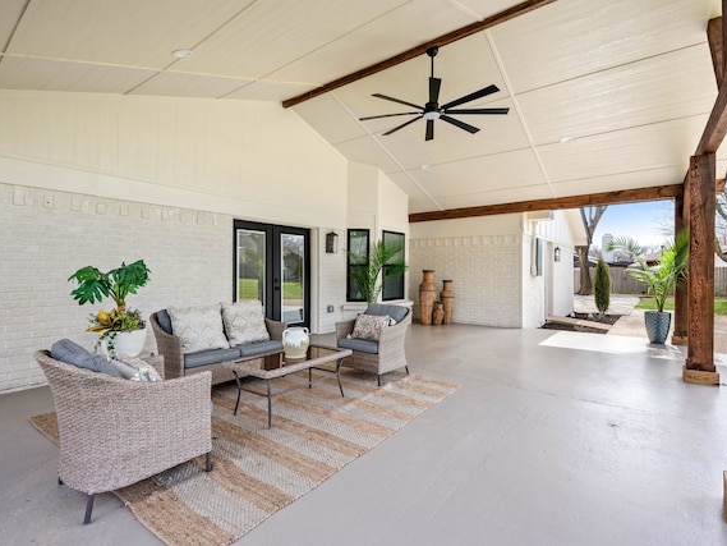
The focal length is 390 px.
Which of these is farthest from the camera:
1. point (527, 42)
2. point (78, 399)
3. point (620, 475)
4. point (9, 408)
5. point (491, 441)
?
point (527, 42)

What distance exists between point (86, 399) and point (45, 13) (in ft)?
8.38

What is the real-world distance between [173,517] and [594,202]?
8.18 metres

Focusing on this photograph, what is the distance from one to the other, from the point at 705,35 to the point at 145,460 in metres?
6.13

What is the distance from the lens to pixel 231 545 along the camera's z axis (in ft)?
5.99

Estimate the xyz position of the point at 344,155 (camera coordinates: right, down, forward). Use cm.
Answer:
(-39, -238, 785)

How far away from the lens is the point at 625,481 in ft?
7.89

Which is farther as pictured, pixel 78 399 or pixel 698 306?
pixel 698 306

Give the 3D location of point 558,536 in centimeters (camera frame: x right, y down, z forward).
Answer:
(96, 130, 191)

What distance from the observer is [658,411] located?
3606mm

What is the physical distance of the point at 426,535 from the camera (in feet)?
6.29

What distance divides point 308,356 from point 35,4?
10.8 feet

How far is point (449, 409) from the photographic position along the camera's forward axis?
11.8 ft

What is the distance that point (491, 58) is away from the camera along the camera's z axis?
4685 mm

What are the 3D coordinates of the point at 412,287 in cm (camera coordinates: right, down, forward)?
(128, 37, 1025)

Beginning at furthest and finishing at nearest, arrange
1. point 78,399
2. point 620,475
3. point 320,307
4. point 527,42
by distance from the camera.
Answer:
point 320,307 → point 527,42 → point 620,475 → point 78,399

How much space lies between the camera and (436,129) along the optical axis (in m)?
6.38

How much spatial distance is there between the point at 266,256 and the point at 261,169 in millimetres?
1469

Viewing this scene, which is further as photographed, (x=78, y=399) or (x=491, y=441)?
(x=491, y=441)

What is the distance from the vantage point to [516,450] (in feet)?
9.20

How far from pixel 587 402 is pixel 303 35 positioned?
4.61 metres

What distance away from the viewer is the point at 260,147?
6361 millimetres

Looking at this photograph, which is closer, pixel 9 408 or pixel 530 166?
pixel 9 408
